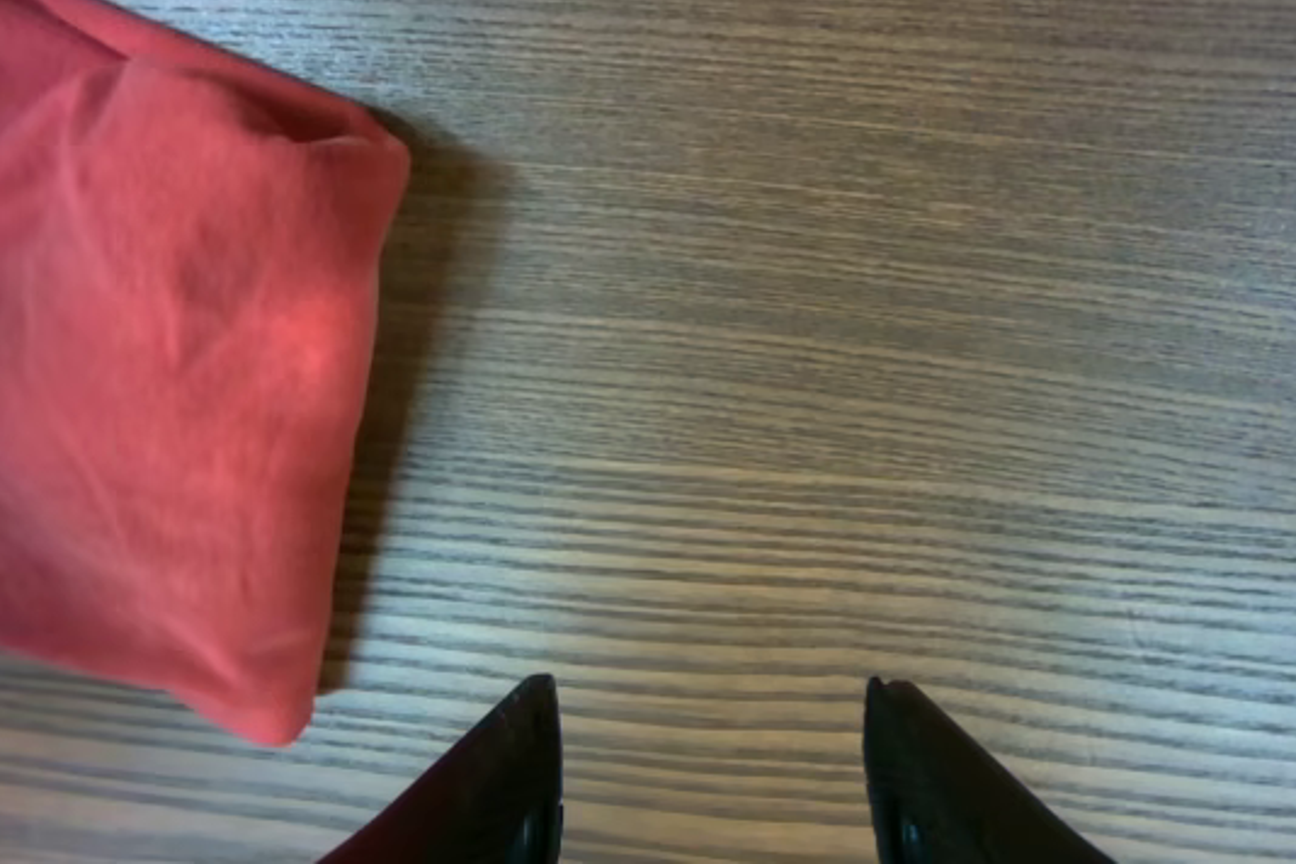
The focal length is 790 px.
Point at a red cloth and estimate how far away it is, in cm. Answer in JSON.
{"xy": [185, 185], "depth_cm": 14.6}
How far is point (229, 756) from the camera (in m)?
0.234
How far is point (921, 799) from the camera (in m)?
0.073
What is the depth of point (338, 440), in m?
0.173
